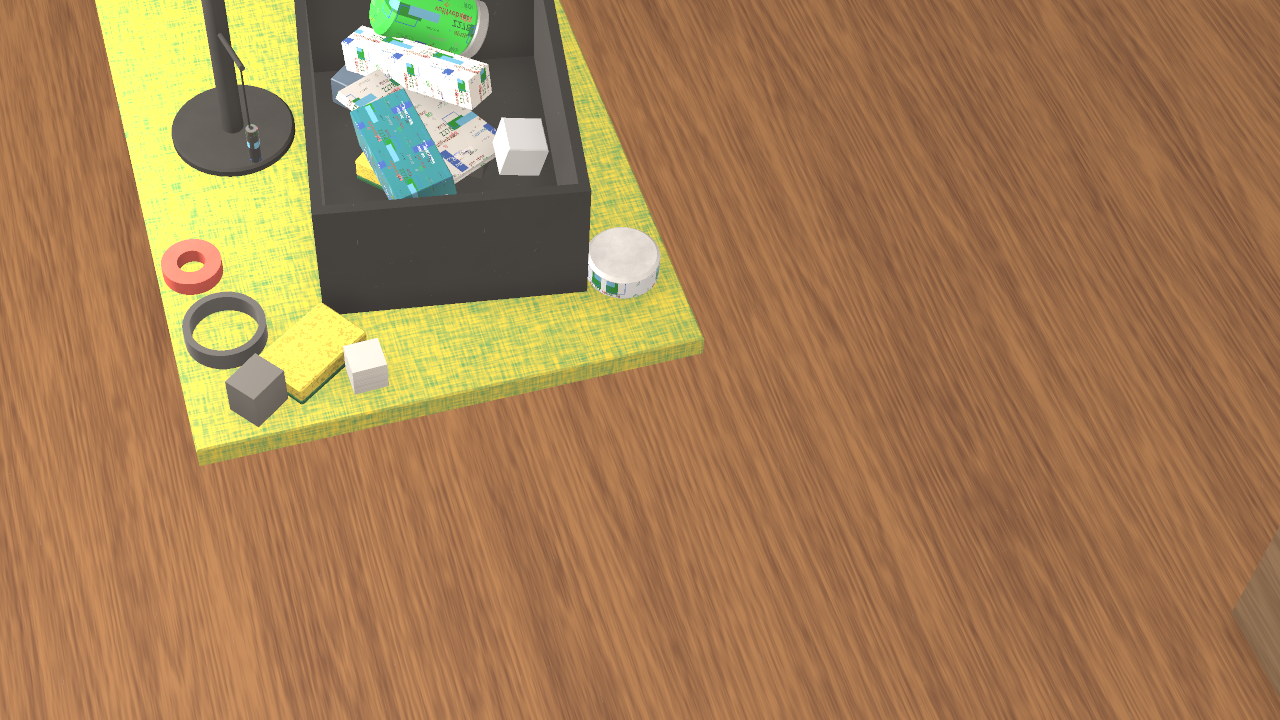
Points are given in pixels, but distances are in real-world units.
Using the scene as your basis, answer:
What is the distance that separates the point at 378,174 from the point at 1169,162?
203.2cm

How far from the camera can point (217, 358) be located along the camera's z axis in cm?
217.9

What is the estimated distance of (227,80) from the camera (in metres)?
2.325

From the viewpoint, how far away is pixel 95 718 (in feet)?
9.730

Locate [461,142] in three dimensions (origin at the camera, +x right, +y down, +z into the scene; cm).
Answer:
(-20.5, -25.0, 229.0)

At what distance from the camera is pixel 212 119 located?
2.406 meters

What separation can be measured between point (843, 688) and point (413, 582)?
27.18 inches

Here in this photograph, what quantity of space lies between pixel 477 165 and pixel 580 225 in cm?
16.8

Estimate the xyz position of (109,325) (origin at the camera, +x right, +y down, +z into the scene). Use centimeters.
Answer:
(-91.0, -5.9, 341.7)

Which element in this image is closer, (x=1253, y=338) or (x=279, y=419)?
(x=279, y=419)

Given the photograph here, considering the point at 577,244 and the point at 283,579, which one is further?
the point at 283,579

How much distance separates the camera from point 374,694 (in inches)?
118.58

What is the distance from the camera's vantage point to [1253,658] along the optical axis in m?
3.124

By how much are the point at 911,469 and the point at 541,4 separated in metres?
1.263

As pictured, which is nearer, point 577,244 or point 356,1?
point 577,244

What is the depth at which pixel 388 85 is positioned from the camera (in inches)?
90.99

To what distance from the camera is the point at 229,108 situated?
7.744 ft

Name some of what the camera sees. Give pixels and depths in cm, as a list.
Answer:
- battery (253,143): 228.4 cm
- jar (433,23): 232.3 cm
